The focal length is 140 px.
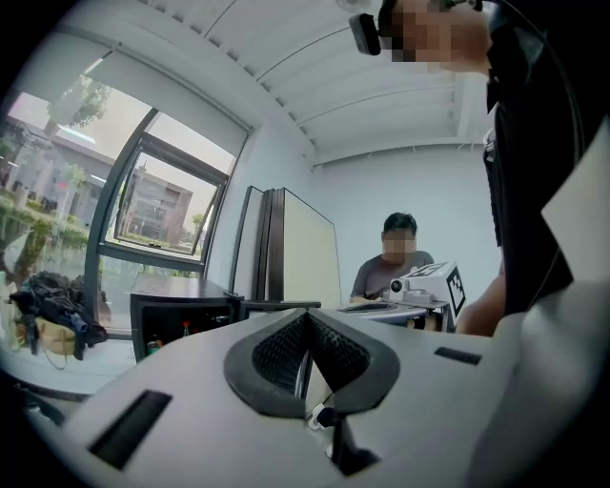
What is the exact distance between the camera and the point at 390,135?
1377mm

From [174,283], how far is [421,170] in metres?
2.22

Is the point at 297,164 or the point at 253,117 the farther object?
the point at 297,164

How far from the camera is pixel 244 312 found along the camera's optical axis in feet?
1.55

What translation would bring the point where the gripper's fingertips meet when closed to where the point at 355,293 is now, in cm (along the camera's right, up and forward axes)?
(31.1, -27.6, 76.1)

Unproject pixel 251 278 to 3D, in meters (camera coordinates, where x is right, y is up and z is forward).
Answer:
(-0.403, -0.275, 1.018)

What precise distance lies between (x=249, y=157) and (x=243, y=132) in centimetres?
44.5

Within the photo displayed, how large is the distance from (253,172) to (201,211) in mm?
590

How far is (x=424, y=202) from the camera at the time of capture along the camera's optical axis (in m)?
1.21

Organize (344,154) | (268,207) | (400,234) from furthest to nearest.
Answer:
(344,154), (268,207), (400,234)

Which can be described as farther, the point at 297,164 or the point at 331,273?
the point at 297,164

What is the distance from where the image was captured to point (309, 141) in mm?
1717

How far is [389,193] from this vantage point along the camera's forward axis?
1.41 m

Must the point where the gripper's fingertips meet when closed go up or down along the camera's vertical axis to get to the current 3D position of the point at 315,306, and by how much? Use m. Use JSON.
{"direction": "down", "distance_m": 0.247}

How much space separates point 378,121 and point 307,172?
1086 mm

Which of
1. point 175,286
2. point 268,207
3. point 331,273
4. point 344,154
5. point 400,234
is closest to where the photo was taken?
point 175,286

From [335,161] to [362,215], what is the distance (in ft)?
3.06

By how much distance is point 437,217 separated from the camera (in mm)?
1123

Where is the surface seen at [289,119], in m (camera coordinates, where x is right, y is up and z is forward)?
(-0.189, 1.441, 1.389)

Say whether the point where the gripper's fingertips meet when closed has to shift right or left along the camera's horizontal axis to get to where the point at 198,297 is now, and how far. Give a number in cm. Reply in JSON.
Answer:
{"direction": "left", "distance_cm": 36.2}

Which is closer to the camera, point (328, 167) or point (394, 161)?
point (394, 161)

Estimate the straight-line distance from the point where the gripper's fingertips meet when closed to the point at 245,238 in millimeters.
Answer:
1010

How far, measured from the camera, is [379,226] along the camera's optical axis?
1.41 metres

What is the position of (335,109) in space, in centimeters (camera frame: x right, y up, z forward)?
(32.3, 145.1, 122.4)

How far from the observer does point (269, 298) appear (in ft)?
2.81

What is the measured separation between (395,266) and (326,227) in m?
0.85

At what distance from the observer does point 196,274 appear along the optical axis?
1049 millimetres
